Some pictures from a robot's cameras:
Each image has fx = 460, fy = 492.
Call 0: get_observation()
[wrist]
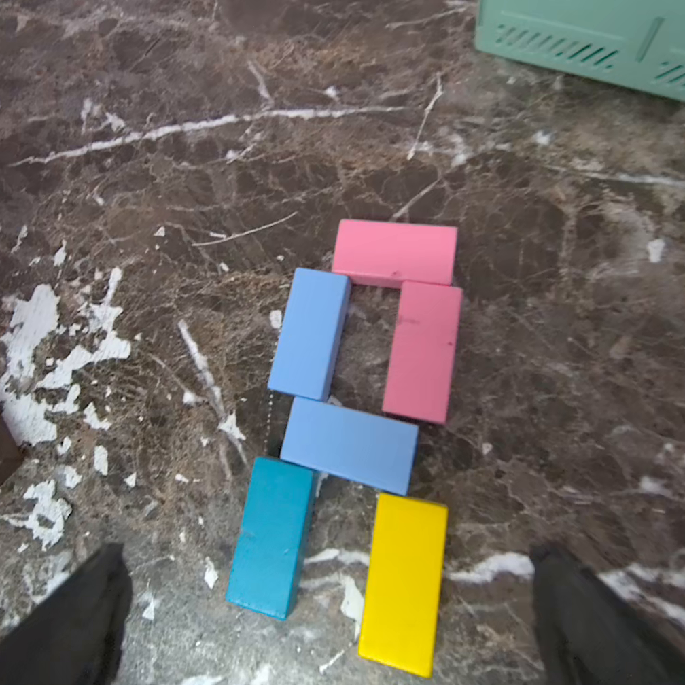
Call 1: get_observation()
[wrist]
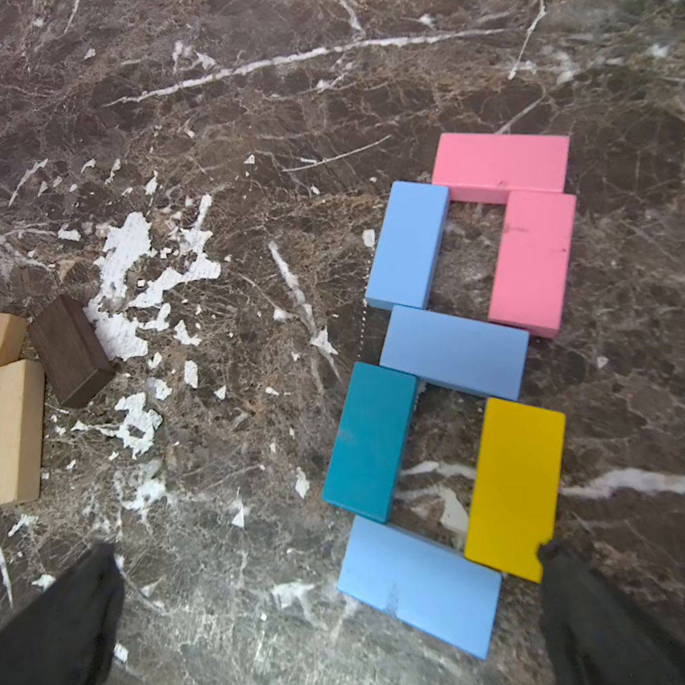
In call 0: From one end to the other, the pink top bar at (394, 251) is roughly 0.060 m.
